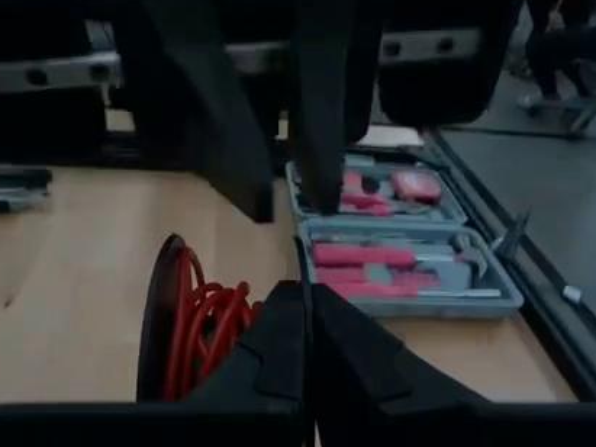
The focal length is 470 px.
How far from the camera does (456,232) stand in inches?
20.97

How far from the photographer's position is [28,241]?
0.456 m

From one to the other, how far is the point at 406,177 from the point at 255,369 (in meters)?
0.575

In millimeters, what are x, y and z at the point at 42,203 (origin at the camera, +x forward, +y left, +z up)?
(510, 290, 22)

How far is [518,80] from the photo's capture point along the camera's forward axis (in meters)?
3.762

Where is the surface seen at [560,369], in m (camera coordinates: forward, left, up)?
(0.420, -0.224, -0.125)

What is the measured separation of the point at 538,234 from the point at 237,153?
221.2cm

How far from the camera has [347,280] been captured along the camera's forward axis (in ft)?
1.467

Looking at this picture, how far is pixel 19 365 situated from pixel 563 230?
2236 millimetres

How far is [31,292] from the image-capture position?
0.404 m

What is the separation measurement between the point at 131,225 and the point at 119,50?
15.35 inches

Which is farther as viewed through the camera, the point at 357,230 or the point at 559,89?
the point at 559,89

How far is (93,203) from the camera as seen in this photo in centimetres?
52.3

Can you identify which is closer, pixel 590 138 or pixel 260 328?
pixel 260 328

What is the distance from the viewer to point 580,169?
8.674 ft

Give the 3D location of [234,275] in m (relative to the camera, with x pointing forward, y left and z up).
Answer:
(0.463, 0.064, -0.051)

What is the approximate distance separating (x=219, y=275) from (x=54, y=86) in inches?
12.74

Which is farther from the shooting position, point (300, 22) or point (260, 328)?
point (300, 22)

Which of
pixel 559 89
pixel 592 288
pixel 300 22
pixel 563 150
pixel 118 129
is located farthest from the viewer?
pixel 559 89

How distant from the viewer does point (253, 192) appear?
11.3 centimetres

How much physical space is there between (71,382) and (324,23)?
1.058 feet

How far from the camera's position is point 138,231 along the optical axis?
1.620 feet

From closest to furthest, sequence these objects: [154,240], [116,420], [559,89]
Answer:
[116,420]
[154,240]
[559,89]
